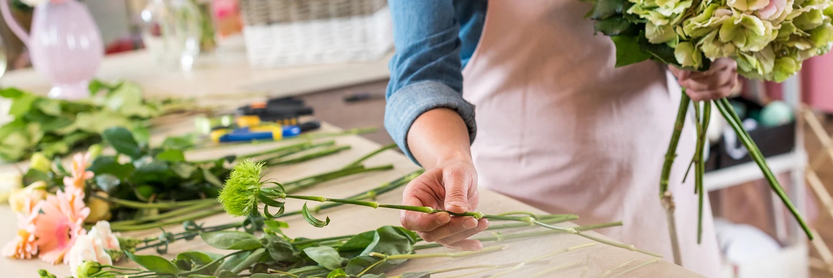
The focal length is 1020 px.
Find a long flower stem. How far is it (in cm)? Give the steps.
Position in the image: (467, 213)
Edges: (260, 196), (660, 256)
Size in the image = √((660 − 260)² + (256 − 196)²) = 404 px
Real size ≈ 46.9 cm
Depth = focal length × real size / size in the image = 1020 × 46.9 / 404 = 118.4 cm
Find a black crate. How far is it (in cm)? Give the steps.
Position in the image: (764, 143)
Edges: (717, 160), (795, 133)
Size in the image = √((795 − 717)² + (160 − 133)²) = 83 px
Real size ≈ 26.0 cm
Depth = focal length × real size / size in the image = 1020 × 26.0 / 83 = 319.5 cm
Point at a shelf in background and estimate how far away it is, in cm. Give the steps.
Position in the image: (752, 170)
Edges: (703, 183), (805, 157)
Size in the image = √((805 − 703)² + (183 − 157)²) = 105 px
Real size ≈ 33.3 cm
Depth = focal length × real size / size in the image = 1020 × 33.3 / 105 = 323.5 cm
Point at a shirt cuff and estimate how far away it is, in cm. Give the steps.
Position in the image: (421, 104)
Edges: (385, 117), (470, 104)
Size in the image = √((470 − 385)² + (117 − 104)²) = 86 px
Real size ≈ 13.0 cm
Depth = focal length × real size / size in the image = 1020 × 13.0 / 86 = 154.2 cm
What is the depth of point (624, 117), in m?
1.84
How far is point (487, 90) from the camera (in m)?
1.85
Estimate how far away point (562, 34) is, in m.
1.78
